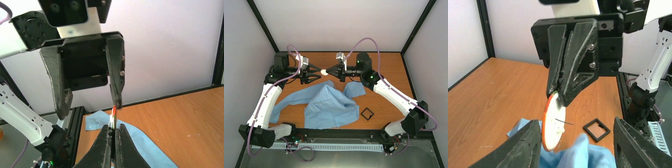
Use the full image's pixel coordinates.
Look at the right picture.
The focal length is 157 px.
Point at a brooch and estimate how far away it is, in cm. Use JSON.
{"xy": [552, 122], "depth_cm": 10.7}
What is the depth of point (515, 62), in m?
0.852
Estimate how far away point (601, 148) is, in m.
0.464
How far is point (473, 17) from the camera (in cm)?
74.2
